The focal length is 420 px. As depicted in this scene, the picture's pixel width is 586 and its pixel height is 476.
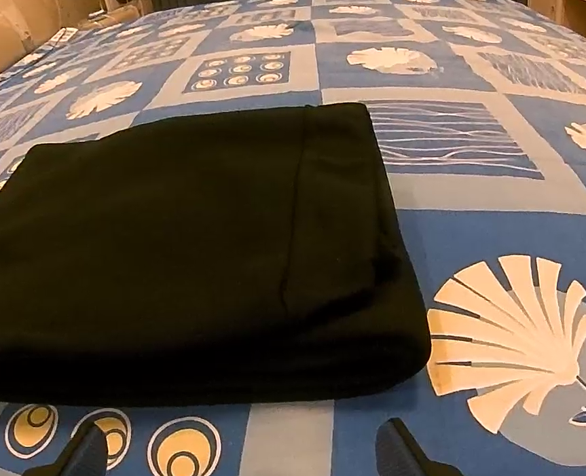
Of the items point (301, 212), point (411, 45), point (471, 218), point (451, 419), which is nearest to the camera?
point (451, 419)

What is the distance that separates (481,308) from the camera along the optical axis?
0.217 m

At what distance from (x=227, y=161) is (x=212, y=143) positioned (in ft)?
0.084

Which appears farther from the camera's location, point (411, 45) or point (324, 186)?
point (411, 45)

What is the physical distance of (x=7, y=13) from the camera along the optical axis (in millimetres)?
1194

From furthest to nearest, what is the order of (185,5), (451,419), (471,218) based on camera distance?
1. (185,5)
2. (471,218)
3. (451,419)

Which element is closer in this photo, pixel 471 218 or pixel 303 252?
pixel 303 252

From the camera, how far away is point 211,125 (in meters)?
0.283

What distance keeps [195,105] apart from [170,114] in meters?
0.033

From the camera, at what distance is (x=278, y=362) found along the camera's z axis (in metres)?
0.171

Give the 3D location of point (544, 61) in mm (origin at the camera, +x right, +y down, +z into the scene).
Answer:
(452, -336, 604)

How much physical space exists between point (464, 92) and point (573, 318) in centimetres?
34.8

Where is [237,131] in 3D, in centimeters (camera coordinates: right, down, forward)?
(-3.5, -7.2, 27.4)

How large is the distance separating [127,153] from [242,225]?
0.402 feet

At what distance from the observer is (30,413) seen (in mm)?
180

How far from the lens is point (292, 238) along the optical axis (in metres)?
0.198

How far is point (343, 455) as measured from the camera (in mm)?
160

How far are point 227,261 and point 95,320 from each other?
67 mm

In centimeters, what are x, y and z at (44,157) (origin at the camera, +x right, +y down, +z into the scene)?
(-21.0, -7.9, 31.3)

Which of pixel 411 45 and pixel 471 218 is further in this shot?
pixel 411 45

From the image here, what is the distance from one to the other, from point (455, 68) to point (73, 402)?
0.602m

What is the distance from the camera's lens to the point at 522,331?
7.95 inches

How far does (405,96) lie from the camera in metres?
0.458
